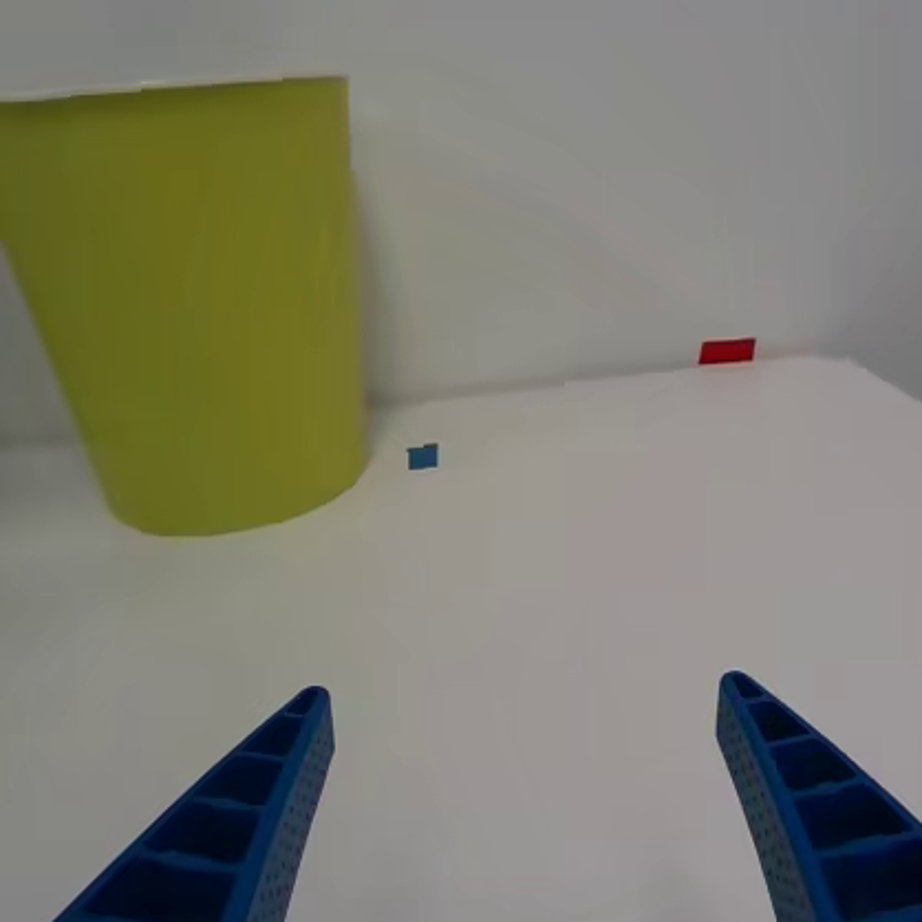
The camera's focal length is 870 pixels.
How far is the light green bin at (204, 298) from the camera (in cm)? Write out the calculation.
Real size ≈ 22.9 cm
Edge pixels: (169, 87), (202, 534)
Size in pixels = √((202 - 169)² + (534 - 87)²) = 448 px
Depth = focal length · real size / size in pixels = 870 · 22.9 / 448 = 44.5 cm
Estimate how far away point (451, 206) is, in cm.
59.5
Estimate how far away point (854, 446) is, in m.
0.522
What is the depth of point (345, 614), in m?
0.398
